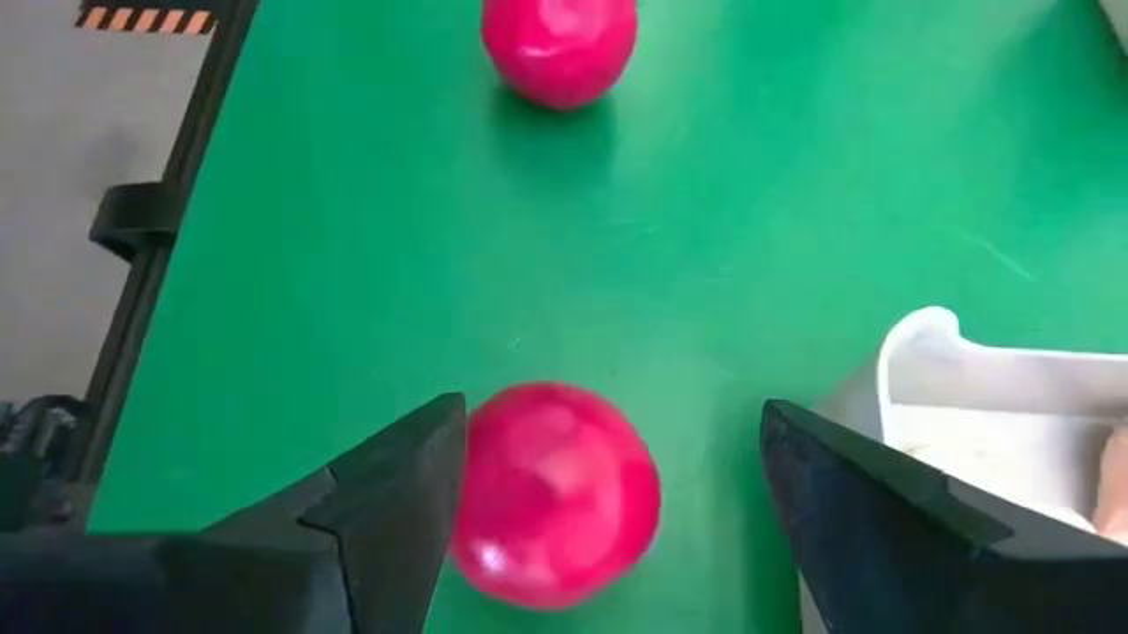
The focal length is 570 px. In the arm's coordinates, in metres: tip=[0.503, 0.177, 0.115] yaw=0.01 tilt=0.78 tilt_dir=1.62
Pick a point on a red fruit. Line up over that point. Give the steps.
Red fruit: at (556, 497)
Where the gripper would land: (611, 466)
Gap right in the image ≈ -0.015 m
Gap up in the image ≈ -0.008 m
Image right, in the arm's axes = (cos(yaw), sin(yaw)) = (cos(0.01), sin(0.01)) = (1.000, 0.010)
Image up, in the arm's axes = (-sin(yaw), cos(yaw)) = (-0.010, 1.000)
Move = gap right × image right + gap up × image up = -0.015 × (1.000, 0.010) + (-0.008) × (-0.010, 1.000) = (-0.015, -0.008) m
New position = tip + move = (0.503, 0.177) + (-0.015, -0.008) = (0.488, 0.169) m
Distance to move = √((-0.015)² + (-0.008)²) = 0.017 m
Lined up to begin with (within 0.02 m)? 0.017 < 0.02, so yes
